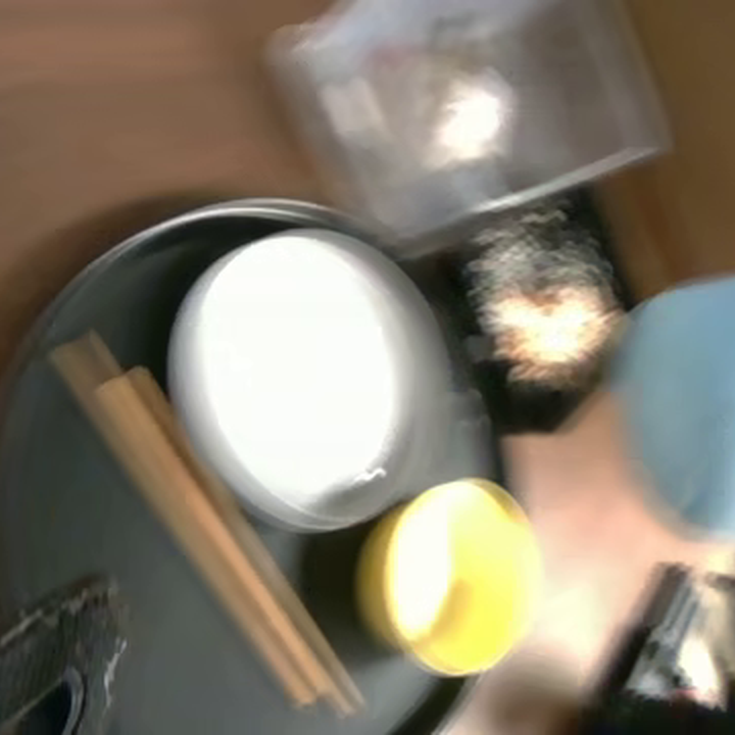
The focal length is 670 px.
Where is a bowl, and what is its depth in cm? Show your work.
Location: (450, 572)
Endpoints: (377, 523), (529, 619)
Size in the image = √((529 − 377)² + (619 − 523)²) = 180 px
Actual size ≈ 12.6 cm
Distance from the camera = focal length × actual size / size in the image = 670 × 12.6 / 180 = 46.9 cm
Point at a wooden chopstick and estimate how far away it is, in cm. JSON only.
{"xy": [86, 370], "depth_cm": 33.7}
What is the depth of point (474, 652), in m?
0.437
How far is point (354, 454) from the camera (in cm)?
44.5
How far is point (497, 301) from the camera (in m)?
0.585
